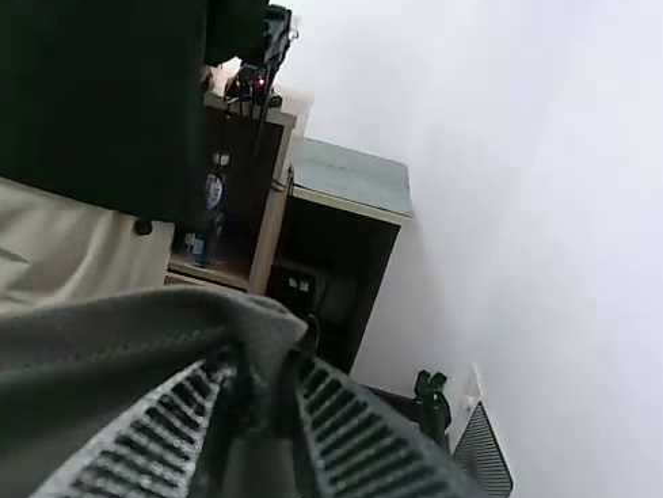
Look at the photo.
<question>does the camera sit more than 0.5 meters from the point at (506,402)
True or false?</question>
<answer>true</answer>
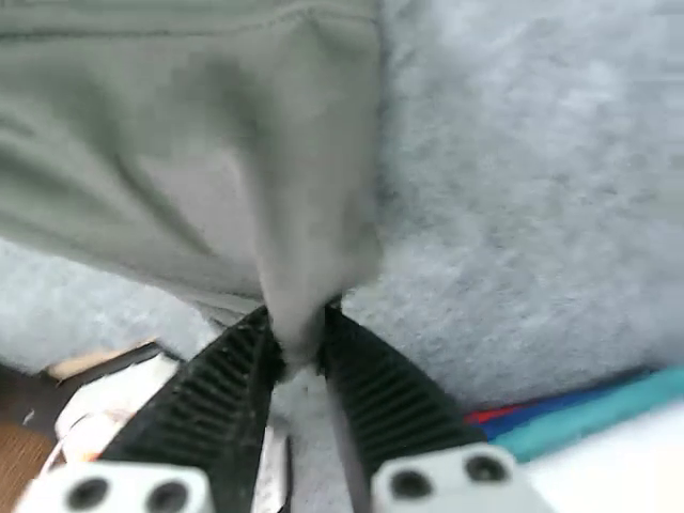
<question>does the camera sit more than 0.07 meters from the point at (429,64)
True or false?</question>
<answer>true</answer>
